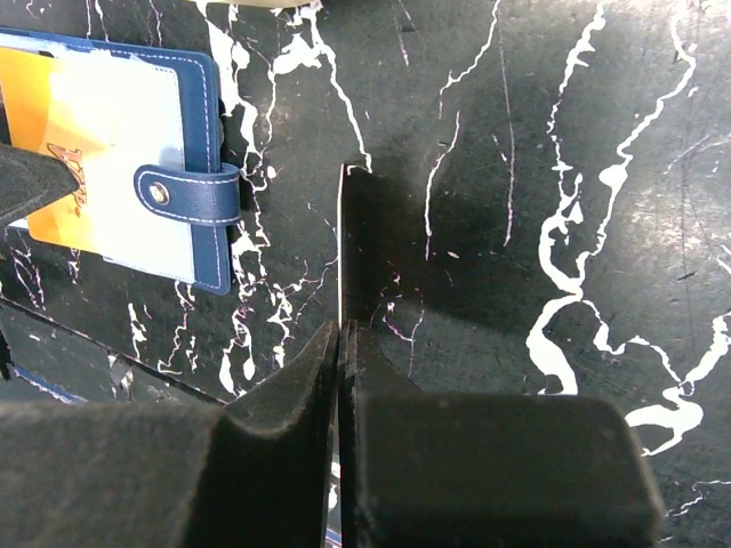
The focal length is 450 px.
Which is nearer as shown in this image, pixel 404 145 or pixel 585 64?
pixel 585 64

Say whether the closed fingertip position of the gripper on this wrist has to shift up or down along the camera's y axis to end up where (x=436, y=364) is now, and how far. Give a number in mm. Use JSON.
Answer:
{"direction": "down", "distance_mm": 20}

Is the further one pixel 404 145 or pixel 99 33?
pixel 99 33

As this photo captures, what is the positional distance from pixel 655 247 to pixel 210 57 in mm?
169

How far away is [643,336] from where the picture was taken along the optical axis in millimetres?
152

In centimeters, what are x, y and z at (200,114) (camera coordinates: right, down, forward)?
(-6.4, -6.3, 17.3)

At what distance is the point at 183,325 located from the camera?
0.804 ft

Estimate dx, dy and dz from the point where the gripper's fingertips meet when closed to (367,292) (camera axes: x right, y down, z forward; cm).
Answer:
(0.8, -1.1, 3.9)

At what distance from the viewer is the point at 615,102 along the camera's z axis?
0.417 ft

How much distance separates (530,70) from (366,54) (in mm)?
53

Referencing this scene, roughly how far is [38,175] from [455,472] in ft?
0.601

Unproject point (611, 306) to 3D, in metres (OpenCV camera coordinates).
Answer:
(0.084, 0.010, 0.152)

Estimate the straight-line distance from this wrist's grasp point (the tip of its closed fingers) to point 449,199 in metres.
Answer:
0.059

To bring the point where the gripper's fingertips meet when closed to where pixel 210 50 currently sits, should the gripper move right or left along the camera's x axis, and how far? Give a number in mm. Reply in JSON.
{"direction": "left", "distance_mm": 51}

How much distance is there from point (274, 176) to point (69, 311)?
0.637 ft

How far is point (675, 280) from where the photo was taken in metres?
0.141

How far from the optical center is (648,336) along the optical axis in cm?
15.2

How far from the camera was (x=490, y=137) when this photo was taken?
0.472ft

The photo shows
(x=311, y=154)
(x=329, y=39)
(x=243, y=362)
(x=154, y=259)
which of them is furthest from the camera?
(x=243, y=362)

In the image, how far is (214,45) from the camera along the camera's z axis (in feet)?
0.546

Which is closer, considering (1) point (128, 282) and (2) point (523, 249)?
(2) point (523, 249)

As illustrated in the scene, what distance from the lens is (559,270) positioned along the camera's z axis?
0.154 metres

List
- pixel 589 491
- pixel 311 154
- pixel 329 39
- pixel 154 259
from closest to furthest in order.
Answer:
pixel 589 491
pixel 329 39
pixel 311 154
pixel 154 259

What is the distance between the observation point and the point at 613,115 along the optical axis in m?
0.128

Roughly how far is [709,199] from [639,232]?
20 millimetres

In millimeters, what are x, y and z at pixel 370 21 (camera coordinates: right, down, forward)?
(1, -82, 142)

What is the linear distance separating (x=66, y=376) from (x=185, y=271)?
19.3 cm
